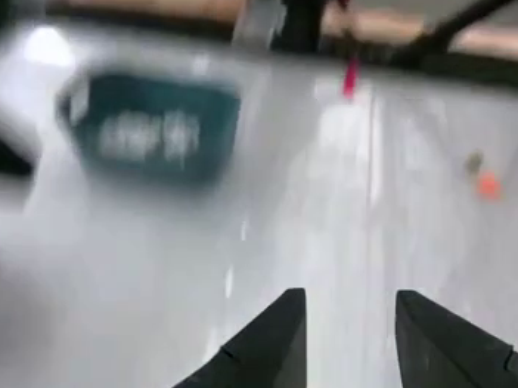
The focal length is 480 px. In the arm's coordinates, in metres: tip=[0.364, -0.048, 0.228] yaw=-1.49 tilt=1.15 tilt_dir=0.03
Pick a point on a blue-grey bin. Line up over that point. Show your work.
Blue-grey bin: pixel (152, 120)
Spot straight below the gripper: below the image
Gap right in the image ≈ -0.148 m
Gap up in the image ≈ 0.356 m
Image right, in the arm's axes = (cos(yaw), sin(yaw)) = (cos(-1.49), sin(-1.49)) = (0.081, -0.997)
Image up, in the arm's axes = (-sin(yaw), cos(yaw)) = (0.997, 0.081)
Move = gap right × image right + gap up × image up = -0.148 × (0.081, -0.997) + 0.356 × (0.997, 0.081) = (0.343, 0.176) m
Target = tip + move = (0.364, -0.048) + (0.343, 0.176) = (0.707, 0.128) m
Length of the move = √(0.343² + 0.176²) = 0.386 m
Lined up to begin with (within 0.02 m)? 0.386 ≥ 0.02, so no
